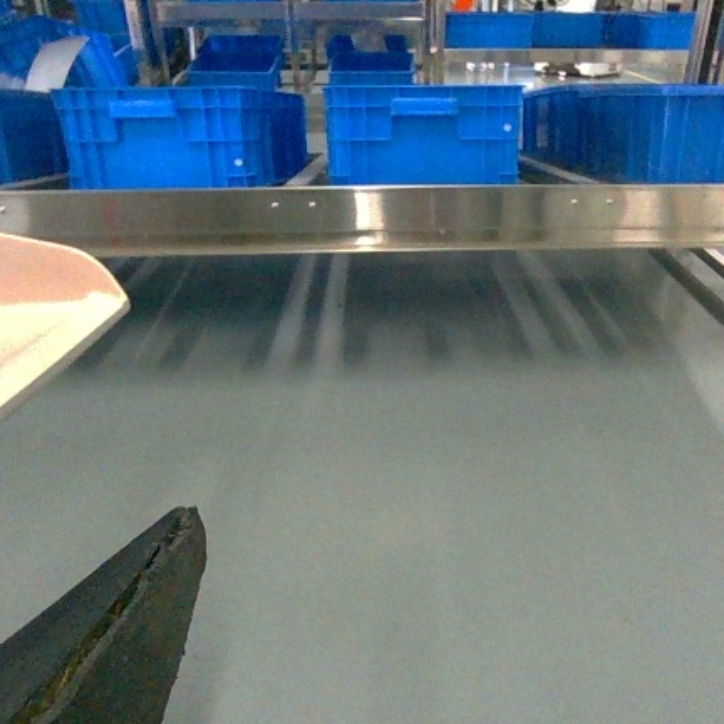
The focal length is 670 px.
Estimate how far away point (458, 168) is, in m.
1.104
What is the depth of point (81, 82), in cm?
147.0
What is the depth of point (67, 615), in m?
0.076
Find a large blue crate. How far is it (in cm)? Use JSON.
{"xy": [5, 49], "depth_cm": 142.4}
